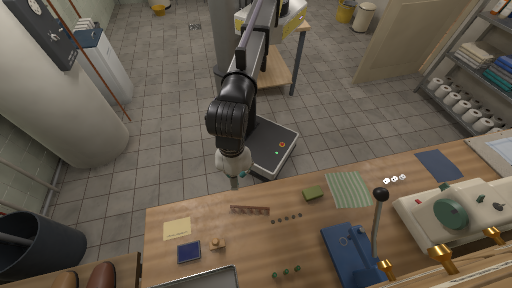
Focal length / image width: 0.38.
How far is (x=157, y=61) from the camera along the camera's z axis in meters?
2.87

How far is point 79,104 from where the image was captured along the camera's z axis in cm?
147.7

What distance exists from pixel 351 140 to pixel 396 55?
1248 millimetres

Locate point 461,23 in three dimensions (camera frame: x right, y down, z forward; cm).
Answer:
(223.1, -130.8, 226.5)

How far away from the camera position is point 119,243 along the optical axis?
1.52m

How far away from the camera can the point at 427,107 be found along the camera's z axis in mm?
2420

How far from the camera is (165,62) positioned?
9.394 feet

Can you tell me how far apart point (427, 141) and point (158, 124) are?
2.78 meters

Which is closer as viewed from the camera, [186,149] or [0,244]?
[0,244]

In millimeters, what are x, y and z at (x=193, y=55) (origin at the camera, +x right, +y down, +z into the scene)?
(-892, -1263, 2976)

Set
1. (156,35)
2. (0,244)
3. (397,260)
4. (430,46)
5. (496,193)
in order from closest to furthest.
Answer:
(496,193), (397,260), (0,244), (430,46), (156,35)

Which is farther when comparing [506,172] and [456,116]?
[456,116]

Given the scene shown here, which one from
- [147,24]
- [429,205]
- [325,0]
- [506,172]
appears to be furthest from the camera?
[325,0]

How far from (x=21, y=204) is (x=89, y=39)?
144.8 cm

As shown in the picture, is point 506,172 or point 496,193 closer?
point 496,193

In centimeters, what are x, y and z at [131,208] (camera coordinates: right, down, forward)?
(-99.7, 51.6, 167.0)

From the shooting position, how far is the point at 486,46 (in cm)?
201.2

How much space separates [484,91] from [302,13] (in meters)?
2.46

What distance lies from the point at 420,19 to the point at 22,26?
315.5cm

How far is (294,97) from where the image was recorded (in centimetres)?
248.4

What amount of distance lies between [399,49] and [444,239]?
2.43 m

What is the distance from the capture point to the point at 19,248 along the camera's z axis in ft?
4.45

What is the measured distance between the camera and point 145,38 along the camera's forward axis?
10.603 ft
